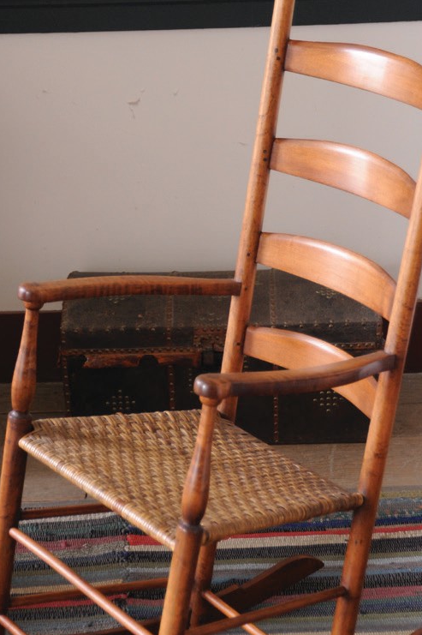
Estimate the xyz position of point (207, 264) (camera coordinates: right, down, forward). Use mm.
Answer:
(-8, -133, 2870)

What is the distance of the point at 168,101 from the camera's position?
2.76 m

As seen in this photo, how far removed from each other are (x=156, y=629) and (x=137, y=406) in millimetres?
681

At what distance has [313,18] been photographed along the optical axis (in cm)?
268

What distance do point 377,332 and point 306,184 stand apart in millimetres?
481

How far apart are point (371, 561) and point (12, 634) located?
2.32 feet

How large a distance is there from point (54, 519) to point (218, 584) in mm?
400

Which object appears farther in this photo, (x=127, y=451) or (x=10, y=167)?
(x=10, y=167)

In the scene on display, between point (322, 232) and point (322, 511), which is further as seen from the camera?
point (322, 232)

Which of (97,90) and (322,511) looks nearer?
(322,511)

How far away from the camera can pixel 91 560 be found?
2.20 m

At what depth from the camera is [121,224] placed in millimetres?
2847

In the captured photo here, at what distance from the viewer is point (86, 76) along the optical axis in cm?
274

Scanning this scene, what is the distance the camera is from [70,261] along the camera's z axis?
2870mm

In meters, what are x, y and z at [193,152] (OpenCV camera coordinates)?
(-0.04, -0.40, 2.79)

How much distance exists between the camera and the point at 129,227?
2848mm

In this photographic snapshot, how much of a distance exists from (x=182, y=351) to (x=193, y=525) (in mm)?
1089

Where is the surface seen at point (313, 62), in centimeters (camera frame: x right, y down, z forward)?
(16, -39, 177)

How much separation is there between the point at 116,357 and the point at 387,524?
687 millimetres

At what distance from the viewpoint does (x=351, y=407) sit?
102 inches

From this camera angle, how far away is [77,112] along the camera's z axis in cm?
276
